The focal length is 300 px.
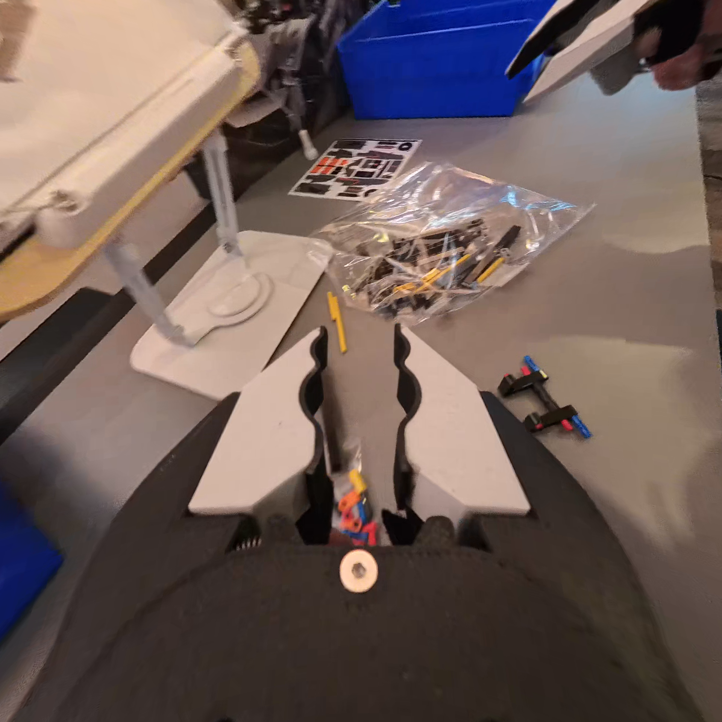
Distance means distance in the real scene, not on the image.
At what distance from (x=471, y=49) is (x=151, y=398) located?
588 millimetres

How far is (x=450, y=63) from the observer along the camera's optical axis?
42.8cm

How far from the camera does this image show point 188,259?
1.364ft

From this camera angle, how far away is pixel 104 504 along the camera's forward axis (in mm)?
254

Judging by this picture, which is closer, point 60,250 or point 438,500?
point 438,500

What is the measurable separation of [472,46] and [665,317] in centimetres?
42.5

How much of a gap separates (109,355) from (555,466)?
431 millimetres

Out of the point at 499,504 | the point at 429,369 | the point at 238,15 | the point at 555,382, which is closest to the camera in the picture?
the point at 499,504

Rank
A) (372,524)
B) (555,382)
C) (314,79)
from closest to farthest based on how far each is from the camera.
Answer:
(372,524) < (555,382) < (314,79)

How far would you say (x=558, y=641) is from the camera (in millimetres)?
42

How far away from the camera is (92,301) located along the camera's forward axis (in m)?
0.405

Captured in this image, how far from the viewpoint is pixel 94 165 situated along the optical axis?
0.159m

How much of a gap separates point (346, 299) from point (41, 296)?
226 millimetres

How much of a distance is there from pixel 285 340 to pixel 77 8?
0.253 m

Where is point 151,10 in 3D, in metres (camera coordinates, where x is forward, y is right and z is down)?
(0.216, -0.149, -0.250)

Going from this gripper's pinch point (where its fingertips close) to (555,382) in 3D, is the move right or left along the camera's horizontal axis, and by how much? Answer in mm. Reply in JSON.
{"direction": "right", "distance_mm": 153}

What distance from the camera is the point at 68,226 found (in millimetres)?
152

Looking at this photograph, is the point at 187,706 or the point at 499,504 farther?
the point at 499,504

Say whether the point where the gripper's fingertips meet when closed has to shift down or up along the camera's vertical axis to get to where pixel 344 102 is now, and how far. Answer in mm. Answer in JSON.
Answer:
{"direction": "up", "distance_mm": 462}

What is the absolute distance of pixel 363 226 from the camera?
376 millimetres

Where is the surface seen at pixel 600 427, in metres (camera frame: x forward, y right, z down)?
(0.216, 0.171, 0.048)

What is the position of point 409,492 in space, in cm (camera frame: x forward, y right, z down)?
(7.2, 1.1, 3.1)

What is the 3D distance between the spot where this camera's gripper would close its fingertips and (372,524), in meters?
0.137

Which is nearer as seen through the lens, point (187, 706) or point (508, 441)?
point (187, 706)

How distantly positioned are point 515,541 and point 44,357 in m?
0.512

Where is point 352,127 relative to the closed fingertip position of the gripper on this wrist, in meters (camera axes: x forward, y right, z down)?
(0.380, -0.014, -0.394)

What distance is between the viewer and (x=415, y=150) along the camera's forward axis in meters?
0.456
